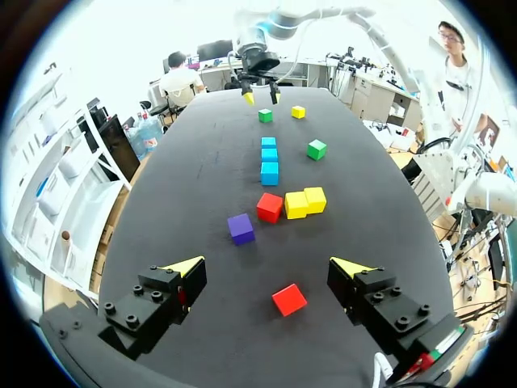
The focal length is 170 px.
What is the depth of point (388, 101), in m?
1.424
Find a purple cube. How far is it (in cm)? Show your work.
Pixel: (241, 228)
Edge pixels: (236, 216), (245, 243)
Span in the image = √((245 − 236)² + (243 − 216)²) = 28 px
Real span ≈ 4.1 cm
Distance from the camera = focal length × real span / span in the image = 170 × 4.1 / 28 = 24.9 cm
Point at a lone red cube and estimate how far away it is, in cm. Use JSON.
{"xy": [290, 299], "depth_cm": 16.6}
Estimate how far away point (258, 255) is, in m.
0.231
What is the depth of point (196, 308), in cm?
17.9
